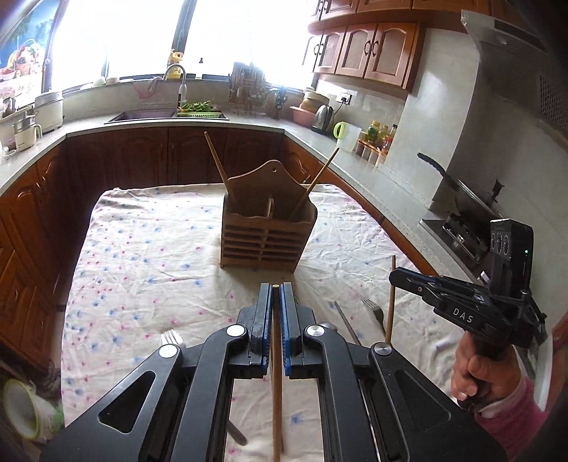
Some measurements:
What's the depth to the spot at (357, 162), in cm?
Looks like 103.0 centimeters.
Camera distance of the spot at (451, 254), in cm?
The camera is 50.4 centimeters from the spot at (451, 254).
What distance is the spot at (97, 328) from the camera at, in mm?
Roughly 224 millimeters.
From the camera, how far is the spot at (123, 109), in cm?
Somewhere near 122.0 centimeters.
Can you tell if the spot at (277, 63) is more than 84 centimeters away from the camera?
Yes.
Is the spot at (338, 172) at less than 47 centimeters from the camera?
No.
